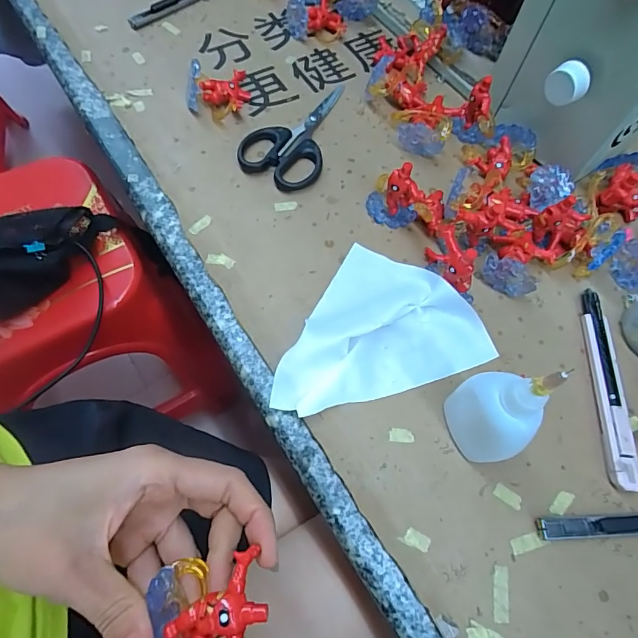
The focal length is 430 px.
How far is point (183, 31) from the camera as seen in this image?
0.414 metres

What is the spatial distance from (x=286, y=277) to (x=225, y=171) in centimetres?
10.7

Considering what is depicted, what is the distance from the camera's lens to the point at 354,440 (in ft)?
0.846

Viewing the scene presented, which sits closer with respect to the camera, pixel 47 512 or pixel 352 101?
pixel 47 512

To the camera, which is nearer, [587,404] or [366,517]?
[366,517]

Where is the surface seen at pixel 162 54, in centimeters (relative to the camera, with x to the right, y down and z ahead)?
(-14.5, -24.6, 40.0)

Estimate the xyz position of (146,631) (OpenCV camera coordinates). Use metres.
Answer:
(-0.067, 0.122, 0.169)

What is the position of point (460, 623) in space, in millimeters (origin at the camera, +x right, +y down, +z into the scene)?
(72, 156, 221)

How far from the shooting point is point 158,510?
0.211 meters

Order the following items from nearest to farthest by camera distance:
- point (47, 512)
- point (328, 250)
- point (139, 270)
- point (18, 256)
point (47, 512)
point (328, 250)
point (18, 256)
point (139, 270)

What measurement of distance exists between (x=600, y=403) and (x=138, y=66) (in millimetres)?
458

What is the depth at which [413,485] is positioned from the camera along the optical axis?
0.812 feet

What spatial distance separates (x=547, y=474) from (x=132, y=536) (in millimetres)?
231

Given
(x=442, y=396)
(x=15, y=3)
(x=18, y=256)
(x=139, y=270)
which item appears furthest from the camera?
(x=139, y=270)

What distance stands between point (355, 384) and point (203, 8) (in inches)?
16.12

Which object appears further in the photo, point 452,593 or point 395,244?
point 395,244

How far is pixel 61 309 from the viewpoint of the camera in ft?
1.823

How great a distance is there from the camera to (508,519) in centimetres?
24.3

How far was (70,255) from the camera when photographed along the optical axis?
54.5 centimetres

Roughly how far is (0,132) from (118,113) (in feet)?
4.505

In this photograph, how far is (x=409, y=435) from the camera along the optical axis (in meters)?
0.259

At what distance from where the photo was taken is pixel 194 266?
30.9 centimetres

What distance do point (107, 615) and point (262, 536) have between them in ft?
0.217
